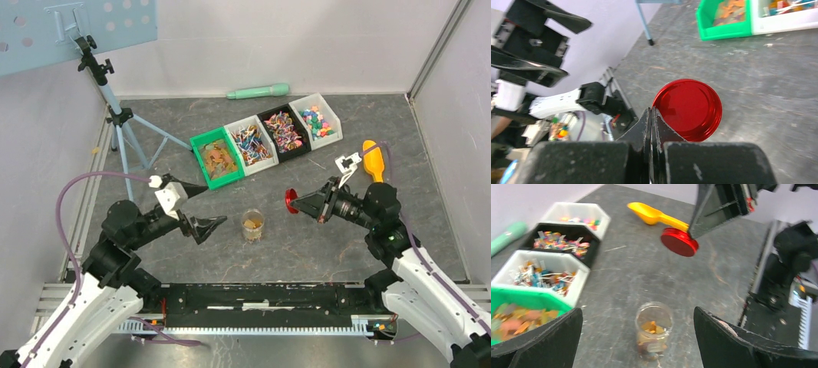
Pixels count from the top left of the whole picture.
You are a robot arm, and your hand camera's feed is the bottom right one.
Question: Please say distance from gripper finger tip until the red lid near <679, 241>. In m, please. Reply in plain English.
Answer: The gap from the gripper tips to the red lid near <679, 241> is around 0.176 m.

